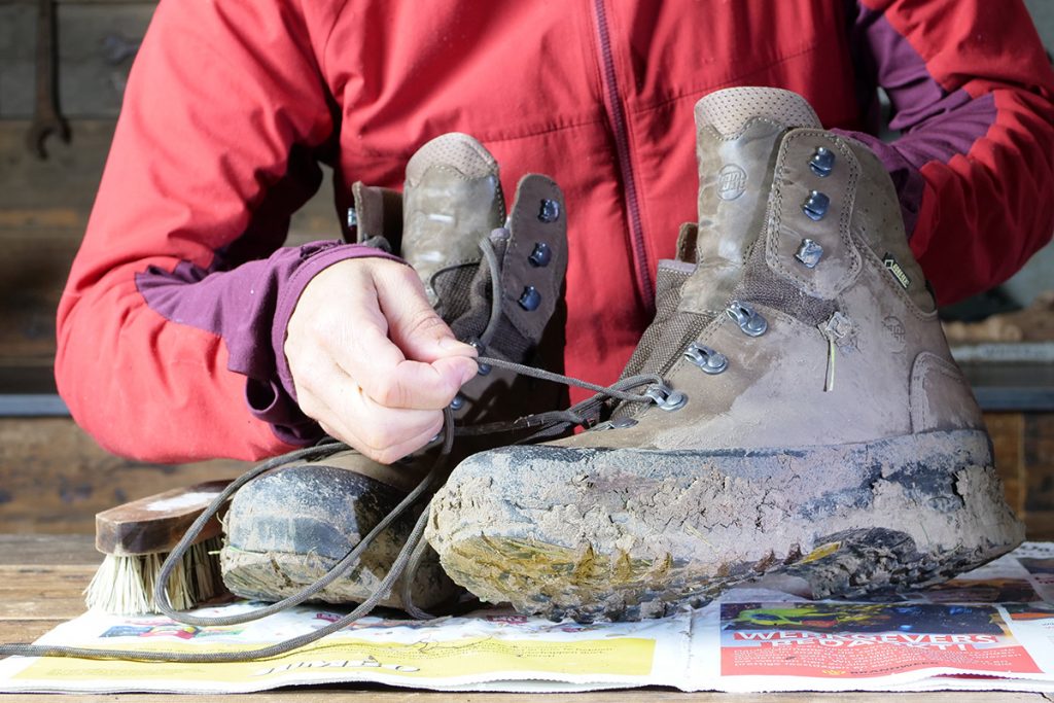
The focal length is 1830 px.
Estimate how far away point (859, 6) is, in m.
1.299
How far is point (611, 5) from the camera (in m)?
1.235
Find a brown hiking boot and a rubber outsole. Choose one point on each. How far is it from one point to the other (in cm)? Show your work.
Brown hiking boot: pixel (754, 409), depth ≈ 94.6 cm
Rubber outsole: pixel (716, 523), depth ≈ 89.2 cm
Gap in the image plane ≈ 6.0 cm
Depth gap = 94.6 - 89.2 = 5.4 cm
Straight-line distance = √(gap in the image plane² + depth gap²) = √(6.0² + 5.4²) = 8.1 cm
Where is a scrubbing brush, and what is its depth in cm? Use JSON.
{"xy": [149, 550], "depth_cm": 105.0}
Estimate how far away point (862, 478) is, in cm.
93.7
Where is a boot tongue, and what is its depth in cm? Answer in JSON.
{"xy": [737, 180], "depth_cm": 100.6}
